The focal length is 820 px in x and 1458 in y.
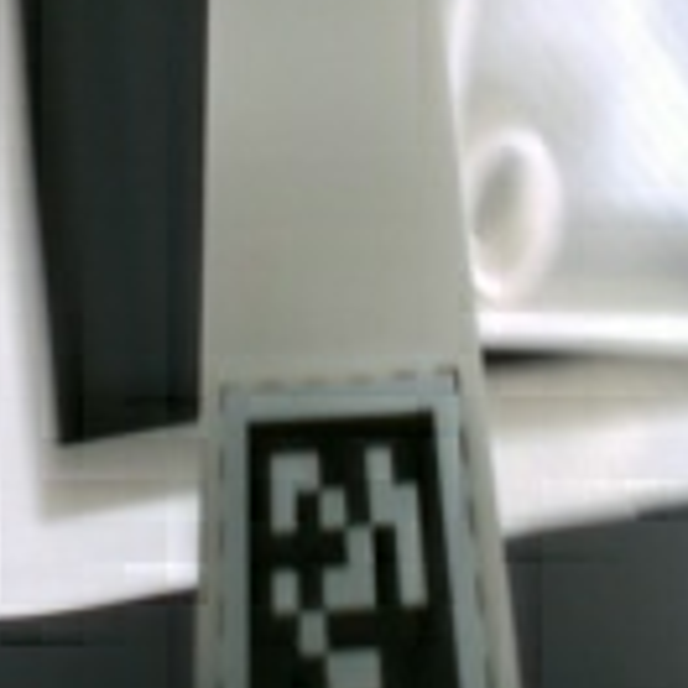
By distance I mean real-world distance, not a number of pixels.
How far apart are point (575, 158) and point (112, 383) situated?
17.0 cm

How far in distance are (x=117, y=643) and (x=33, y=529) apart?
6.1 centimetres

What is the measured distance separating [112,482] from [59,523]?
0.020m

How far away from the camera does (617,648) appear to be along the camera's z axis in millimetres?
352

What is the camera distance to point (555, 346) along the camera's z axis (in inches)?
12.11

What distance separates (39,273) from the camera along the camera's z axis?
0.275m

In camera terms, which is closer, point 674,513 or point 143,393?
point 143,393

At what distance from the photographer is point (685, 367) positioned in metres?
0.299

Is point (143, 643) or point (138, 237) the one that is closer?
point (138, 237)

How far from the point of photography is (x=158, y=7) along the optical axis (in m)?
0.263

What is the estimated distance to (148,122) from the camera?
27.1 cm

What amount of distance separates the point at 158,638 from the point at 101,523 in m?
0.059

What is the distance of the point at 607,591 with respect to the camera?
34.4cm

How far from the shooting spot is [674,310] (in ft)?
1.003

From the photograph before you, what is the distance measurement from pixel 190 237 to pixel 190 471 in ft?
0.150

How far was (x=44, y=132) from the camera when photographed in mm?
267

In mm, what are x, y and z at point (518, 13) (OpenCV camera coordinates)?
(58, -62, 278)

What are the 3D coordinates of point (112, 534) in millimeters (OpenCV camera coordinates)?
(-78, 36, 272)

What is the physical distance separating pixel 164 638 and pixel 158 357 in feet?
0.227

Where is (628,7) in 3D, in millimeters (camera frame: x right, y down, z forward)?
(95, -64, 283)

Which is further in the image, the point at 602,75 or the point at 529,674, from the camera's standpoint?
the point at 529,674
